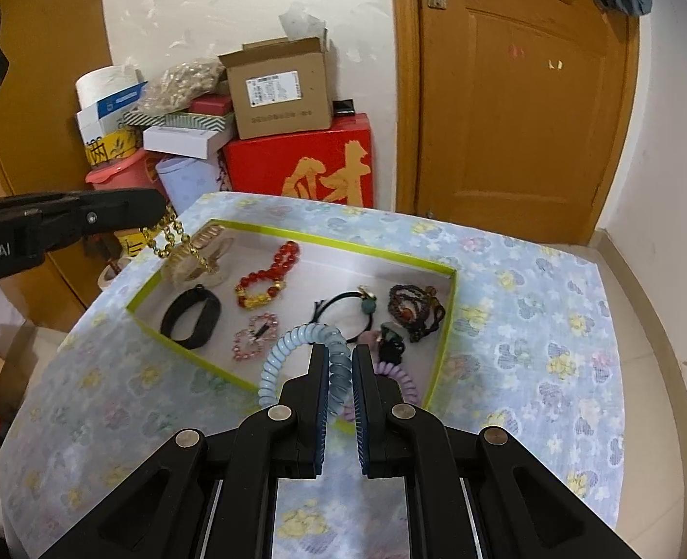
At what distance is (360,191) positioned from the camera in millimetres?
805

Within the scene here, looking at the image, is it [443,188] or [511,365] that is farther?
[443,188]

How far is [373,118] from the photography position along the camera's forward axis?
2.612 ft

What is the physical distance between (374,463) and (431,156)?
94.9 centimetres

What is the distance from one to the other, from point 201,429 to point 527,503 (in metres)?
0.216

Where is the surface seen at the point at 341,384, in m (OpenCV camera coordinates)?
(-0.001, 0.044, 0.120)

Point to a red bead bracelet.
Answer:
(267,279)

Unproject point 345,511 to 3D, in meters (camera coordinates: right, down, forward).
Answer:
(0.002, 0.146, 0.147)

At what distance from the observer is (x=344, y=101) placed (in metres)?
0.761

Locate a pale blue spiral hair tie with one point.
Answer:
[291,347]

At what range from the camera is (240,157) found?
71.4cm

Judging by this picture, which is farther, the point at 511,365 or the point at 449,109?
the point at 449,109

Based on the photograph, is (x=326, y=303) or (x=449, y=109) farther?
(x=449, y=109)

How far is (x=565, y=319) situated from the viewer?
9.00 inches

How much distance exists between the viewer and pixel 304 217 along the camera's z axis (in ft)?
1.187

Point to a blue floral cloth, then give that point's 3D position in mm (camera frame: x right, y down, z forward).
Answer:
(534, 323), at (174, 39, 232)

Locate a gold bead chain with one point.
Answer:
[169,240]

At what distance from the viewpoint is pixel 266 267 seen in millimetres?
302

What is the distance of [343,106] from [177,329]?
2.539 ft

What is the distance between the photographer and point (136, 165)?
63.2 centimetres

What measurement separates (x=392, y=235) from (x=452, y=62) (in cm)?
69.4
